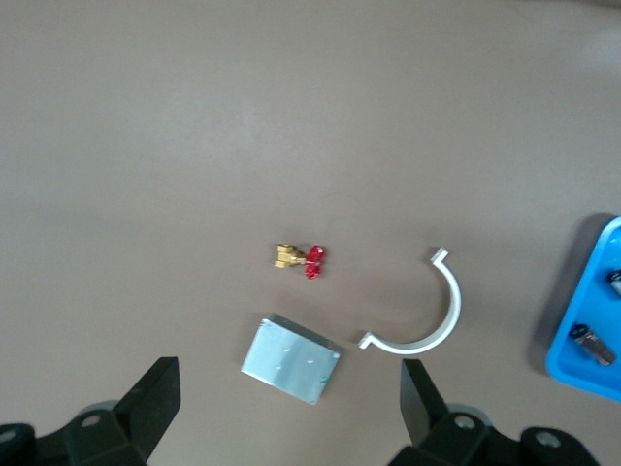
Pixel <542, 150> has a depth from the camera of 54.1 cm.
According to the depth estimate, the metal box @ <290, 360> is 58.9 cm from the camera.
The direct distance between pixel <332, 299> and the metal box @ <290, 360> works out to 11.6 cm.
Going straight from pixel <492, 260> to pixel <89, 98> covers 68.4 cm.
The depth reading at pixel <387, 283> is 59.2 cm.
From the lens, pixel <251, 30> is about 55.9 cm away.
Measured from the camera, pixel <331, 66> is 55.5 cm away.
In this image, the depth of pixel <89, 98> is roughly 60.0 cm.
